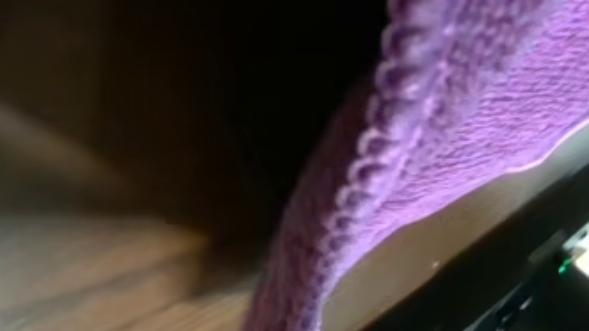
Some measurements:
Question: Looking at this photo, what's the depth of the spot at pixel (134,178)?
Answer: 8.5 cm

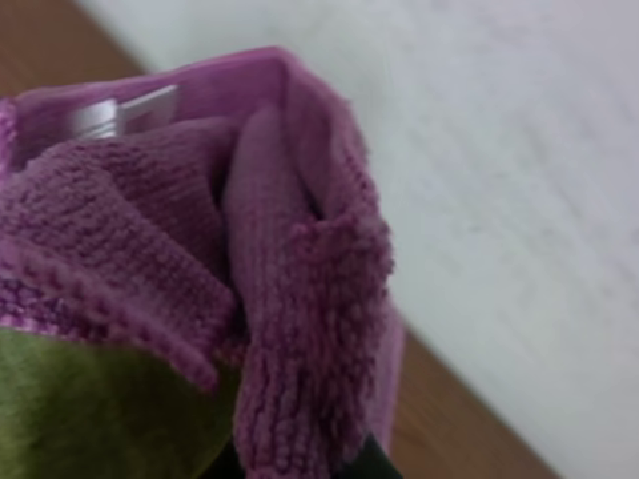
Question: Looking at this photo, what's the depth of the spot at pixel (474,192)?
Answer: 26.9 cm

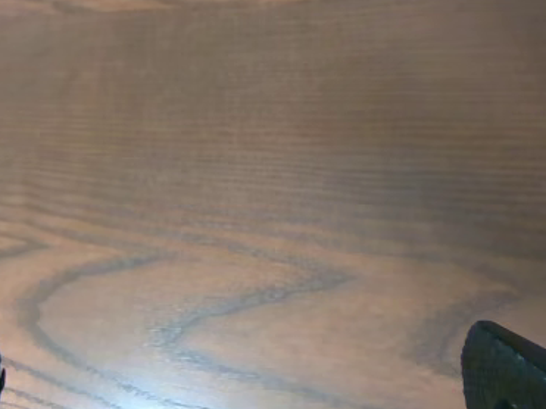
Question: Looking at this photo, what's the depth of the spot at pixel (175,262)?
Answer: 28.2 cm

